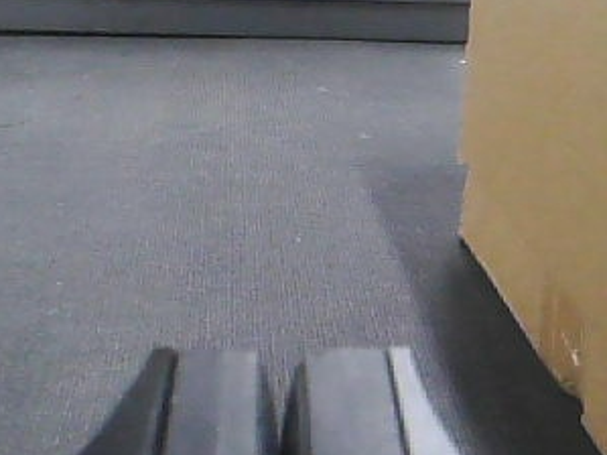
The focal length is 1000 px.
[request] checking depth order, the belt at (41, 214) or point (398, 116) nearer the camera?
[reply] The belt at (41, 214) is closer to the camera.
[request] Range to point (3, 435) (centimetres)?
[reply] 37.9 centimetres or so.
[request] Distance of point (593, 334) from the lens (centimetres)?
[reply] Maybe 38.3 centimetres.
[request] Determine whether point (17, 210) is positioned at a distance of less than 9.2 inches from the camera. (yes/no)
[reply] no
